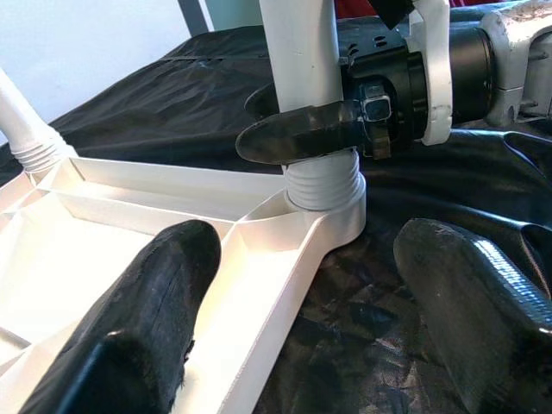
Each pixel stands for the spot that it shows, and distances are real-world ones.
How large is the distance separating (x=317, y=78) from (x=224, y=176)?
0.413 feet

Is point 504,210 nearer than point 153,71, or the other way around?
point 504,210

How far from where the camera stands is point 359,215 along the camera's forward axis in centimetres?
21.9

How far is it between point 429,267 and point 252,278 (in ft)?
0.474

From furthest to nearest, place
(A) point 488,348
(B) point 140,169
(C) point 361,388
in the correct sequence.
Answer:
(B) point 140,169, (C) point 361,388, (A) point 488,348

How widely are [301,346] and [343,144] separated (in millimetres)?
107

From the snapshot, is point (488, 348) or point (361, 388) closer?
point (488, 348)

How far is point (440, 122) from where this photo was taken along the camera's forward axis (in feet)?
0.515

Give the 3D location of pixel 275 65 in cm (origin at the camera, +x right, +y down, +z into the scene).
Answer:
(-0.2, -7.0, 17.1)

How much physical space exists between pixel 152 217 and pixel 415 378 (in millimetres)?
202

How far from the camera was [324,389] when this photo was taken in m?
0.165

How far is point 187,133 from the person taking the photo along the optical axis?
0.437 meters

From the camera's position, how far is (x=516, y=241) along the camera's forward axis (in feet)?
0.662

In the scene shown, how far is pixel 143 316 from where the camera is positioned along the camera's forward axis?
61 millimetres

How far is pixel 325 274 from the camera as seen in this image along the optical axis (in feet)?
0.704

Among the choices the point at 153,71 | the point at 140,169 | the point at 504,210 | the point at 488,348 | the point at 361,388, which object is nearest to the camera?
the point at 488,348

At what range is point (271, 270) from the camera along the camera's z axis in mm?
217

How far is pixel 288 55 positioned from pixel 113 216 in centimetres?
20.6

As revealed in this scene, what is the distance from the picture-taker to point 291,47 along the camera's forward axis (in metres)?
0.160

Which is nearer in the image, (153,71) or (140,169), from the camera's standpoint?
(140,169)

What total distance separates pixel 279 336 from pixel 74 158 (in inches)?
11.87

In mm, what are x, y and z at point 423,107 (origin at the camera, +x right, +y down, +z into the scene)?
(66, -45, 159)

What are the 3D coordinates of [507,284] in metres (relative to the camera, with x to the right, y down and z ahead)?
(0.041, 0.014, 0.062)
